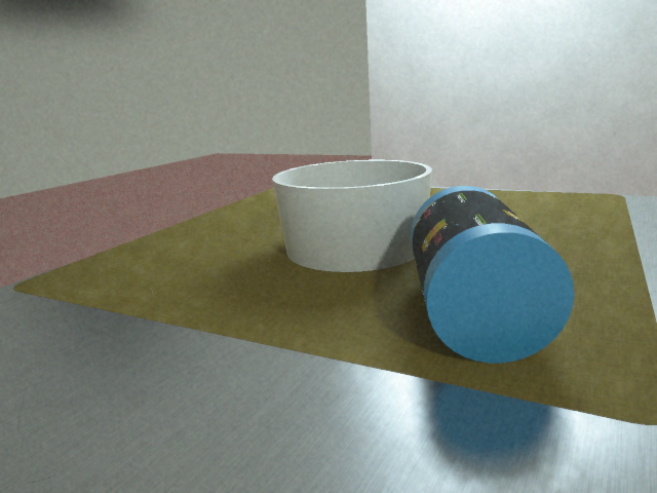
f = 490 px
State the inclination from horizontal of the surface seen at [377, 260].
~84°
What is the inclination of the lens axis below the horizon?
~18°
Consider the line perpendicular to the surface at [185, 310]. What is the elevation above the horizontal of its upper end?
~90°
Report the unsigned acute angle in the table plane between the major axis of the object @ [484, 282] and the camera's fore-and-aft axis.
~6°
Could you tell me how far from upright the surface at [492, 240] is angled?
~0°
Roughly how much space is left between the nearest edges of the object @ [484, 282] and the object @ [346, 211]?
~0.8 centimetres
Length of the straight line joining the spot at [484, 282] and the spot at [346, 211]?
~14.4 centimetres
